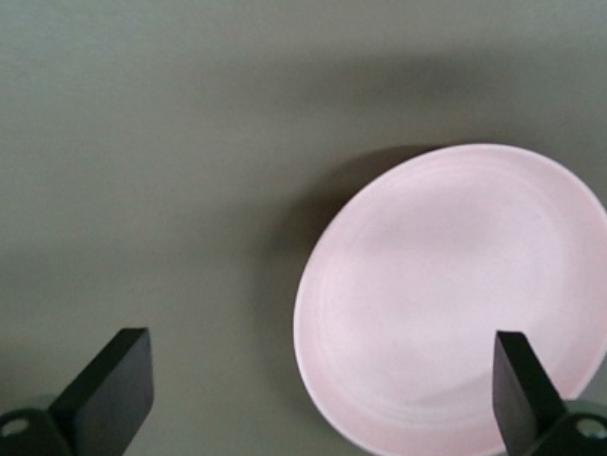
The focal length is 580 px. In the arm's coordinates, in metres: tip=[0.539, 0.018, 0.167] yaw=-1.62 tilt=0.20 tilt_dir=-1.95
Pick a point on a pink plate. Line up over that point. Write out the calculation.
Pink plate: at (475, 240)
Going straight down, the gripper lands at: (282, 212)
Error right in the image ≈ 0.115 m
Error up in the image ≈ -0.026 m
Image right, in the arm's axes = (cos(yaw), sin(yaw)) = (cos(-1.62), sin(-1.62)) = (-0.049, -0.999)
Image up, in the arm's axes = (-sin(yaw), cos(yaw)) = (0.999, -0.049)
Move = error right × image right + error up × image up = 0.115 × (-0.049, -0.999) + (-0.026) × (0.999, -0.049) = (-0.032, -0.114) m
Goal = tip + move = (0.539, 0.018) + (-0.032, -0.114) = (0.507, -0.096) m
Length of the move = √((-0.032)² + (-0.114)²) = 0.118 m
Lined up before moving (within 0.02 m)? 0.118 ≥ 0.02, so no
